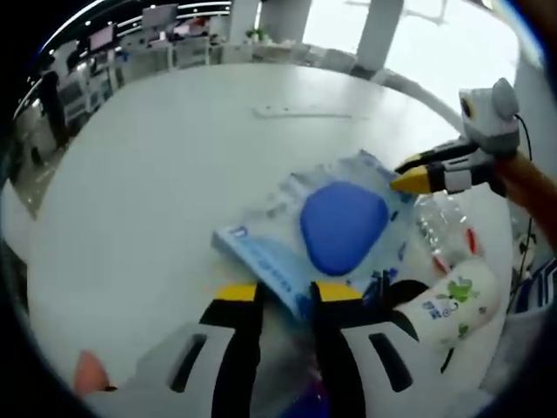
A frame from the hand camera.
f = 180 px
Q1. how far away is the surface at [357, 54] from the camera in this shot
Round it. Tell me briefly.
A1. About 212 centimetres from the camera.

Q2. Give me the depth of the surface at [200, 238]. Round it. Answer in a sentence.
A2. The surface at [200, 238] sits about 14 centimetres away.

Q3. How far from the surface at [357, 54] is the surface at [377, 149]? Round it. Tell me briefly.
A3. About 317 centimetres, straight-line.

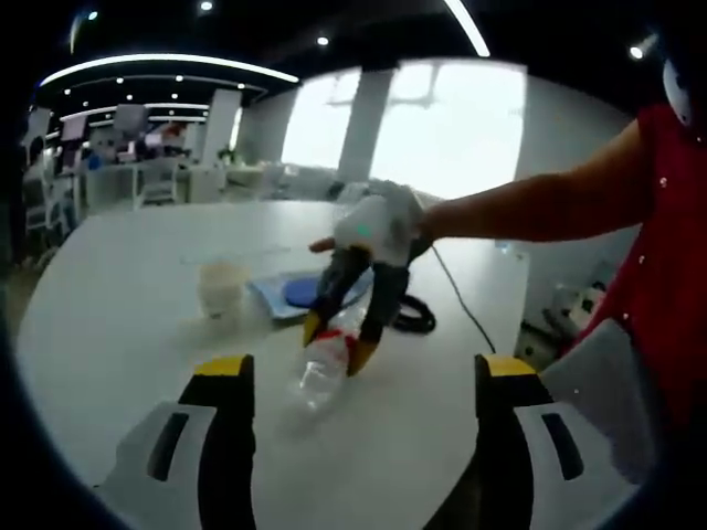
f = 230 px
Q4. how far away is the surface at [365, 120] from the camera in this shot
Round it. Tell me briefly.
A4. About 289 centimetres from the camera.

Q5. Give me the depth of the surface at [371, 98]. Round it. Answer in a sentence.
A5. The surface at [371, 98] sits about 275 centimetres away.

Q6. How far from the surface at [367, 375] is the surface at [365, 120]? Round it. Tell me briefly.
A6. About 335 centimetres, straight-line.

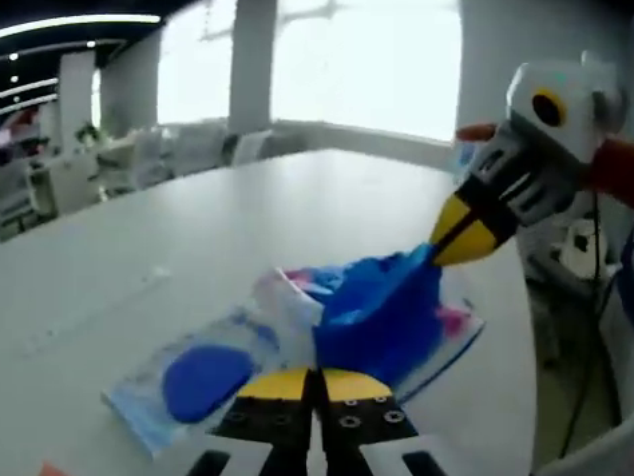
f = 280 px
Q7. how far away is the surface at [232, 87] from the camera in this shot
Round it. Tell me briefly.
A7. About 279 centimetres from the camera.

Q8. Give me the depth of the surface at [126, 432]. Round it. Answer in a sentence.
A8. The surface at [126, 432] sits about 18 centimetres away.

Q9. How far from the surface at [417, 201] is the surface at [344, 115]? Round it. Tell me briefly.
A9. About 168 centimetres, straight-line.

